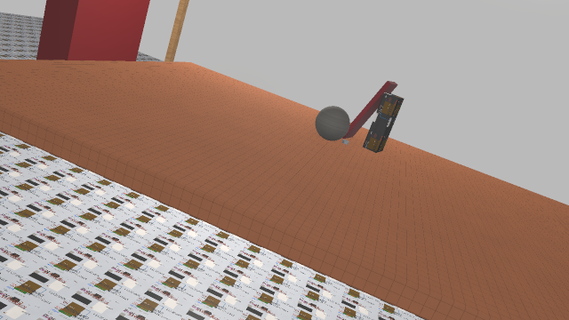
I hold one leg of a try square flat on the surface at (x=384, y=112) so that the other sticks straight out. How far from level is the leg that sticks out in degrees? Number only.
0
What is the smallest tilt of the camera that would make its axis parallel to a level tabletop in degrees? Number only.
16
